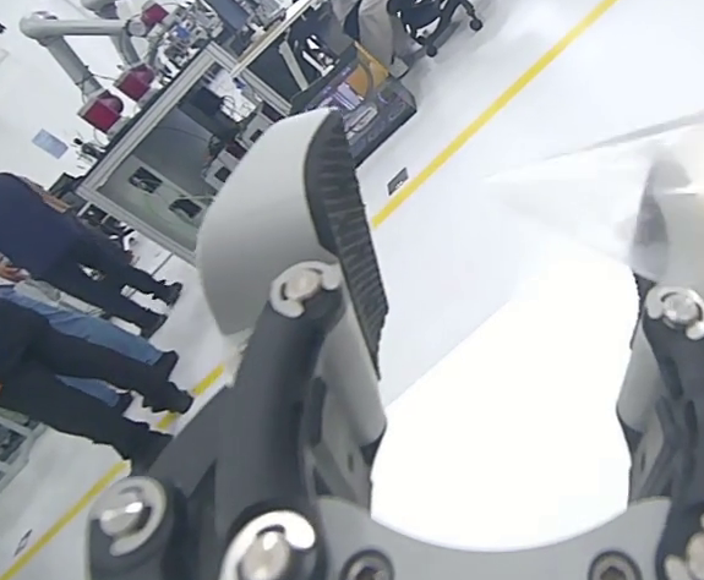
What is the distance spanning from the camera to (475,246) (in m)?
1.890

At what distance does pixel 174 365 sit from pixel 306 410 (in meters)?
3.459

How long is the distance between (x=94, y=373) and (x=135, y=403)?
491 millimetres

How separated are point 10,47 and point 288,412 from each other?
6.117 meters

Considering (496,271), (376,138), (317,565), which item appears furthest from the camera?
(376,138)

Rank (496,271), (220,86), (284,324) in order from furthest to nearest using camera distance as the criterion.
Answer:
(220,86), (496,271), (284,324)

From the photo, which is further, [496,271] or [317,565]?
[496,271]

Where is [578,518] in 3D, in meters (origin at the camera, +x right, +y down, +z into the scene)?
(0.142, 0.146, 0.378)

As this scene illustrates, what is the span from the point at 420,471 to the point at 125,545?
467 mm

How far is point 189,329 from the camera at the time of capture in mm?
3698

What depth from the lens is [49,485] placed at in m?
3.831

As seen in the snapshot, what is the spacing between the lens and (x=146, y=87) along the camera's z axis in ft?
12.687

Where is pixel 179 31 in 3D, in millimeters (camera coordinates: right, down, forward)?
(-1056, -1549, 3596)

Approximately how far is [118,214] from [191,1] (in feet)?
4.330

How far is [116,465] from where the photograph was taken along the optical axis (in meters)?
3.157

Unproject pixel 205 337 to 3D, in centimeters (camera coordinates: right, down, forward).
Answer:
(-74.4, 22.8, 338.9)

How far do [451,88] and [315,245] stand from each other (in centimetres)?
298.7

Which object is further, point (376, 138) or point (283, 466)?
point (376, 138)

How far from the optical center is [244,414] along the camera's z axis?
8.6cm

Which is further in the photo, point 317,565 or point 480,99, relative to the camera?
point 480,99

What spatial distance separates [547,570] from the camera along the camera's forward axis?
0.064 m

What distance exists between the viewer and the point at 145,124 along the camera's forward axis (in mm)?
3497

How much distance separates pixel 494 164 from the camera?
209.2 cm
